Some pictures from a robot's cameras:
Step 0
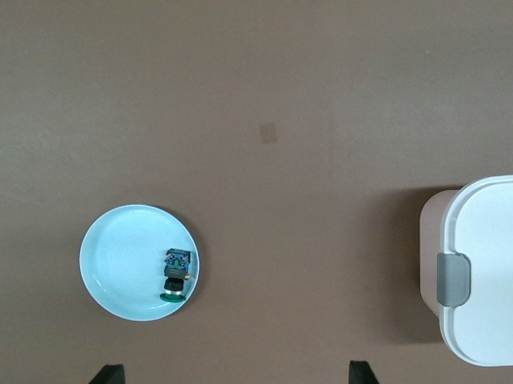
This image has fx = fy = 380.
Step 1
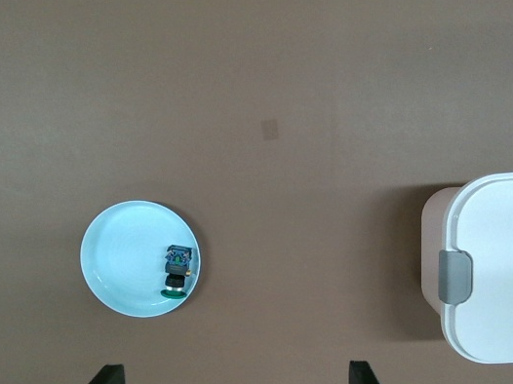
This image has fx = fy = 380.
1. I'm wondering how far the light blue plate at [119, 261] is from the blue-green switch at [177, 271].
10.4 cm
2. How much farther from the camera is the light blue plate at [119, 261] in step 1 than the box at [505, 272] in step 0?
15.7 cm
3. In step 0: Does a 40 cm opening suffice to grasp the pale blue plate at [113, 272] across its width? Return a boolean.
true
